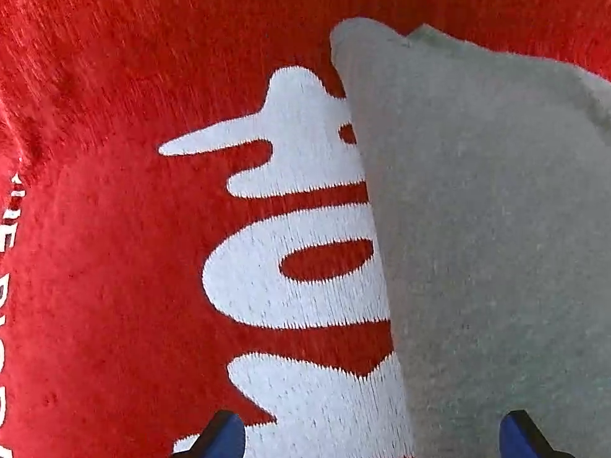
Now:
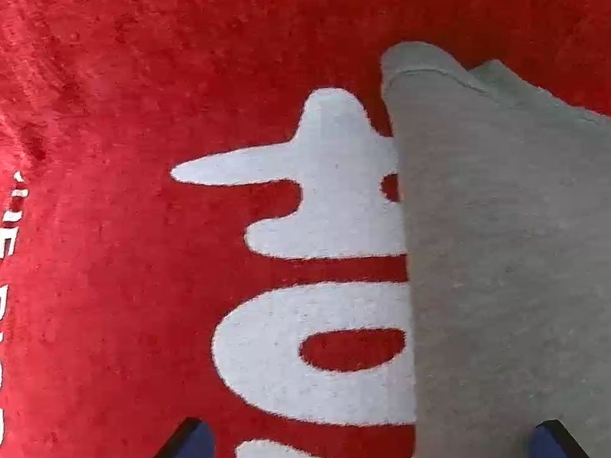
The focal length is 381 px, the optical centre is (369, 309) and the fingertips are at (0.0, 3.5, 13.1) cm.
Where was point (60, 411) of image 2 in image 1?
[61, 371]
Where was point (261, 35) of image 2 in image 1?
[228, 25]
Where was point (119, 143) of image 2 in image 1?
[109, 133]
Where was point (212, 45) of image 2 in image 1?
[188, 37]
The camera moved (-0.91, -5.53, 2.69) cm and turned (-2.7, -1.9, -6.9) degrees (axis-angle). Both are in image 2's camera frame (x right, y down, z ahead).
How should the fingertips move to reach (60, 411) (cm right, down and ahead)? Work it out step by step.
Same point in image 1: (61, 371)
Lens distortion: too large to triangulate
Depth: about 18.1 cm
Right of the camera: about -20.1 cm
Down from the camera: about 6.7 cm
From the fingertips = (right, down, depth) - fingertips = (-20.1, 6.7, 18.1) - (0.0, 3.5, 13.1) = (-20.1, 3.2, 5.0) cm
If I closed now, would that point be between the fingertips? no
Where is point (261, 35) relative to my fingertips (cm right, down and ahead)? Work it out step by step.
Same point in image 1: (228, 25)
Lens distortion: too large to triangulate
Depth: about 19.5 cm
Right of the camera: about -7.0 cm
Down from the camera: about -17.9 cm
From the fingertips = (right, down, depth) - fingertips = (-7.0, -17.9, 19.5) - (0.0, 3.5, 13.1) = (-7.0, -21.4, 6.4) cm
If I closed now, would that point be between the fingertips? no
